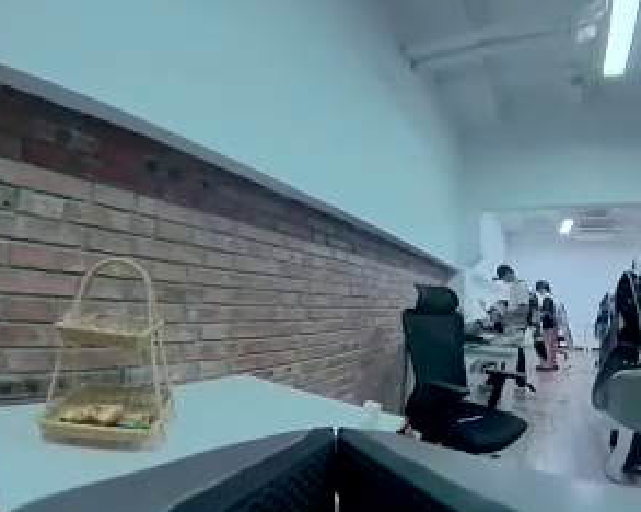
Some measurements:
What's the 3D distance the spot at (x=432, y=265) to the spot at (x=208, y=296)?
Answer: Roughly 2.36 meters.
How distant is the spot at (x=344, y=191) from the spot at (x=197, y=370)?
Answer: 0.95 meters or so.
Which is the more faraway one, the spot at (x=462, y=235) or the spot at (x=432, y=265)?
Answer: It would be the spot at (x=462, y=235).
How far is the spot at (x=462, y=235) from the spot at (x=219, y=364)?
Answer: That's roughly 3.08 meters.
